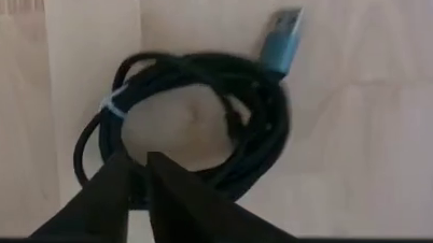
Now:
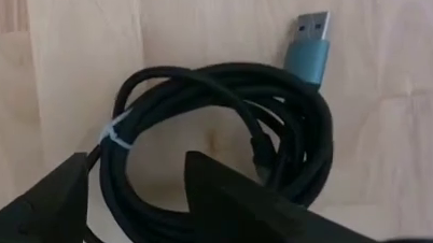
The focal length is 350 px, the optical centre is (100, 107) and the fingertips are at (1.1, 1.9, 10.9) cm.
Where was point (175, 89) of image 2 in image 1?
[163, 72]
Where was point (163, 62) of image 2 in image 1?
[157, 44]
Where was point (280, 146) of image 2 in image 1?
[249, 121]
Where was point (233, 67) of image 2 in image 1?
[212, 56]
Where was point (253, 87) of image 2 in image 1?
[229, 73]
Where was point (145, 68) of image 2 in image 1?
[141, 51]
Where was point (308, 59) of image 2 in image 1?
[279, 50]
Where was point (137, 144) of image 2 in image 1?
[131, 113]
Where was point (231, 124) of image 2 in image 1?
[211, 99]
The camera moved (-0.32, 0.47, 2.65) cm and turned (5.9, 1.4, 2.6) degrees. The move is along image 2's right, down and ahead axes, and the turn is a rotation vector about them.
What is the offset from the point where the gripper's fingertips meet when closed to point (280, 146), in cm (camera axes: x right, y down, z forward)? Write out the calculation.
Same point in image 1: (249, 121)
Lens distortion: small
Corrected for the turn = (249, 121) rotated by (-5.9, -1.4, -2.6) degrees = (241, 150)
Disparity in x = 241 - 280 = -39 px
Pixels from centre = 241 - 100 = 141 px
Depth = (focal length * move right - pixels from centre * move ahead) / disparity = (350 * (-0.32) - 141 * 2.65) / (-39) = (-112 - 373.65) / (-39) = -485.65 / (-39) = 12.5 cm
Right of the camera = (x - centre x) * depth / focal length = (280 - 100) * 12.5 / 350 = 6.4 cm
Down from the camera = (y - centre y) * depth / focal length = (146 - 107) * 12.5 / 350 = 1.4 cm
Offset = (right, down, depth) - fingertips = (6.4, 1.4, 12.5) - (1.1, 1.9, 10.9) = (5.3, -0.5, 1.6) cm
If I closed now, would that point be between the fingertips? no
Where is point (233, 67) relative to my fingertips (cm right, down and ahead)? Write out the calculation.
Same point in image 1: (212, 56)
Lens distortion: small
Corrected for the turn = (212, 56) rotated by (-5.9, -1.4, -2.6) degrees = (200, 88)
Disparity in x = 200 - 233 = -33 px
Pixels from centre = 200 - 100 = 100 px
Depth = (focal length * move right - pixels from centre * move ahead) / disparity = (350 * (-0.32) - 100 * 2.65) / (-33) = (-112 - 265) / (-33) = -377 / (-33) = 11.4 cm
Right of the camera = (x - centre x) * depth / focal length = (233 - 100) * 11.4 / 350 = 4.3 cm
Down from the camera = (y - centre y) * depth / focal length = (67 - 107) * 11.4 / 350 = -1.3 cm
Offset = (right, down, depth) - fingertips = (4.3, -1.3, 11.4) - (1.1, 1.9, 10.9) = (3.2, -3.2, 0.5) cm
If I closed now, would that point be between the fingertips? no
